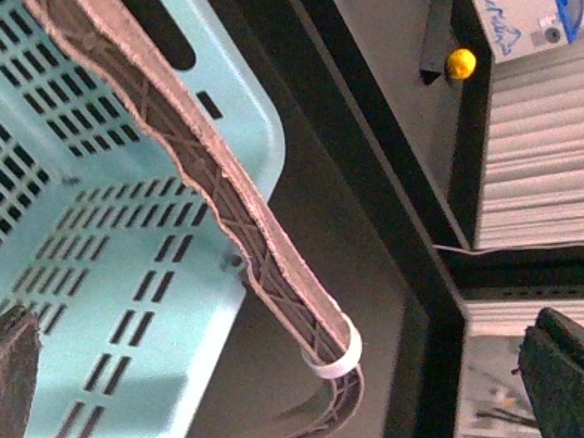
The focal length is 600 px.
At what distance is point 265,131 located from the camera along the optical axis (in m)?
0.412

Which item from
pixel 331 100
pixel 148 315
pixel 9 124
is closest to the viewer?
pixel 148 315

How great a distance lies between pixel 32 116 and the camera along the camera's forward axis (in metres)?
0.450

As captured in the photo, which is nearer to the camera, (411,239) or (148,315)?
(148,315)

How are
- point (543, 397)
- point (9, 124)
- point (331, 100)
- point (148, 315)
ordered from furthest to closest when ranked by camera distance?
point (331, 100)
point (9, 124)
point (148, 315)
point (543, 397)

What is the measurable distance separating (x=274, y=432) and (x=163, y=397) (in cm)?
6.9

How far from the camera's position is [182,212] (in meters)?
0.418

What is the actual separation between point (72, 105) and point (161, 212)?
112mm

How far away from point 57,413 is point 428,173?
833 millimetres

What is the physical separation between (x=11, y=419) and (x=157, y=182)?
1.262 ft

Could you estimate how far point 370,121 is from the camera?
975 millimetres

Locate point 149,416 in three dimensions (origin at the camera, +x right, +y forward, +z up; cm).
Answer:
(-7.0, 29.1, -9.8)

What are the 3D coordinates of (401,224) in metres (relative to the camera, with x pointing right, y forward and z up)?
(0.172, 0.971, -0.008)

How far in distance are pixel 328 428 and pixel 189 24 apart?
0.819 feet

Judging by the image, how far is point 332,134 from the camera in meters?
0.864

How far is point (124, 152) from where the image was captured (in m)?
0.468

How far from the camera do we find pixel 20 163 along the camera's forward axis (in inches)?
17.43

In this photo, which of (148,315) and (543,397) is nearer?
(543,397)

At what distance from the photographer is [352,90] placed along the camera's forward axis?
0.940 meters

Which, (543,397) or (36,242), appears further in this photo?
(36,242)

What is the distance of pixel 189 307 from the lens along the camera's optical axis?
0.343 metres

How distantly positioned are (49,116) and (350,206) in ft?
1.866

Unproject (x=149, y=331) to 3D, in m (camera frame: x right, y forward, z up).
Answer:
(-0.082, 0.338, -0.065)
